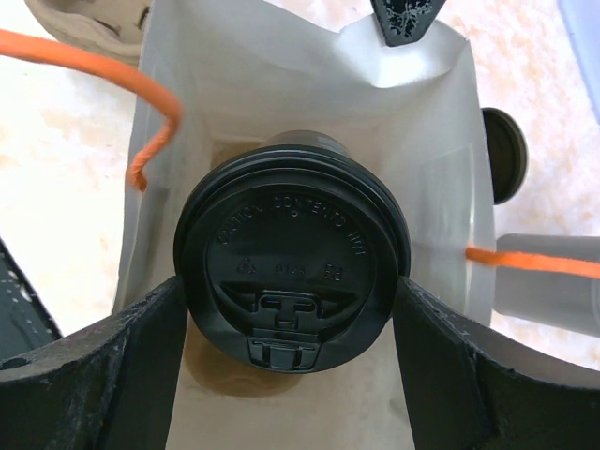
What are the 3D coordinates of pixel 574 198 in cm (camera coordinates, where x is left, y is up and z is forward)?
(-38.3, 3.7, 55.8)

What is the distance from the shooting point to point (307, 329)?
0.483ft

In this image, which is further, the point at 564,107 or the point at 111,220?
the point at 564,107

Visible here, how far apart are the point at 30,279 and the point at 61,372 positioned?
325 mm

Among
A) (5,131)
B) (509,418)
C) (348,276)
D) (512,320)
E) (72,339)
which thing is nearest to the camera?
(509,418)

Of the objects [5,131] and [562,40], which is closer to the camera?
[5,131]

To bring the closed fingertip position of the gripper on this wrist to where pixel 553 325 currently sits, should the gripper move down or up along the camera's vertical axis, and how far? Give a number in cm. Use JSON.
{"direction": "down", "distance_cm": 8.9}

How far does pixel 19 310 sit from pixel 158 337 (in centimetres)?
29.5

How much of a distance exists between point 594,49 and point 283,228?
2.147ft

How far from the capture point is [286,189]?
12.6cm

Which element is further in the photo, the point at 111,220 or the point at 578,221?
the point at 578,221

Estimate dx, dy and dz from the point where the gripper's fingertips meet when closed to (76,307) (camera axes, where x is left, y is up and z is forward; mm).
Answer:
(189, -50, 197)

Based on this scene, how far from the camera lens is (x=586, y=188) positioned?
0.567 m

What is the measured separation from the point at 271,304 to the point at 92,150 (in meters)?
0.282

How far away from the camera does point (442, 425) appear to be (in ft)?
0.315

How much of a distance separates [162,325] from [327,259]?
5.6 centimetres

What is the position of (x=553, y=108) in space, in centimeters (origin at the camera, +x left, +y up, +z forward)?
(-34.4, 15.9, 54.4)

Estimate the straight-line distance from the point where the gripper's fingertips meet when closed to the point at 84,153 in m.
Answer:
0.283

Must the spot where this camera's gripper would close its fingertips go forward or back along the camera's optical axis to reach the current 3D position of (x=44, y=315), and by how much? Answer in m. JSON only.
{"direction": "forward", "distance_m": 0.189}

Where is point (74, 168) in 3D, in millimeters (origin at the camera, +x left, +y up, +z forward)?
(193, 48, 346)

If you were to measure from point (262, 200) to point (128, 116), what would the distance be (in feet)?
0.930

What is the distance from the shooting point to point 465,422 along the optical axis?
0.273ft

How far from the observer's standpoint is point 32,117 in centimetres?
33.5

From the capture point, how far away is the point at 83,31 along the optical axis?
0.282 meters

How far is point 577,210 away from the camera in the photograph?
561mm

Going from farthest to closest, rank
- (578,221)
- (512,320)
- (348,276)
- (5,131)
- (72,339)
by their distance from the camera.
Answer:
(578,221) > (512,320) > (5,131) > (348,276) > (72,339)

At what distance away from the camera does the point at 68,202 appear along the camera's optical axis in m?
0.344
